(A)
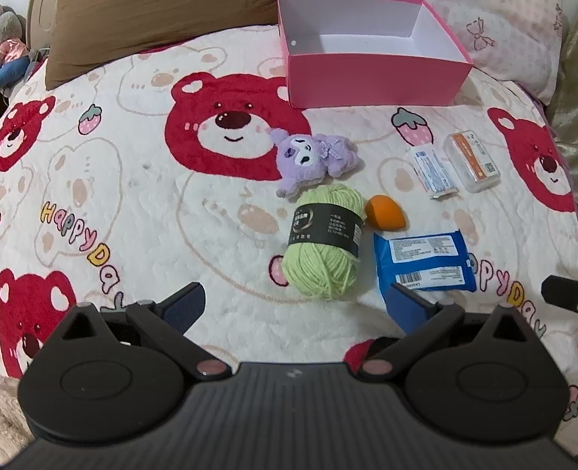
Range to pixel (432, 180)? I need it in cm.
33.2 cm.

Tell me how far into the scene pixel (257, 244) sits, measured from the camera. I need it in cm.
32.4 cm.

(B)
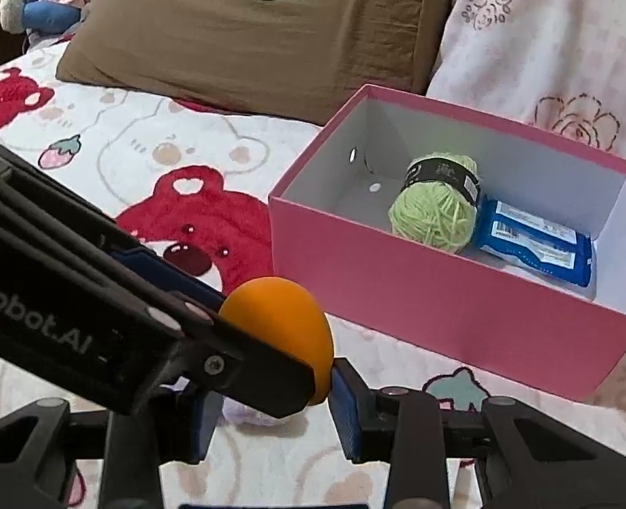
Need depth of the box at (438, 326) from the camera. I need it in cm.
35.4 cm.

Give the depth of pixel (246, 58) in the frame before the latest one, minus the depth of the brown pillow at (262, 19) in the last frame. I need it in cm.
-15.2 cm.

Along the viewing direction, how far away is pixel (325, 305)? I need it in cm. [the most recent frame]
40.1 cm.

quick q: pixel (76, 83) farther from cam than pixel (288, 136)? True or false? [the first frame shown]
True.

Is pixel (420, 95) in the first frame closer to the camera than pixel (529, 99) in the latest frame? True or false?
True.

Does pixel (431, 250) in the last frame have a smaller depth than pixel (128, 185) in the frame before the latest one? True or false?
True.

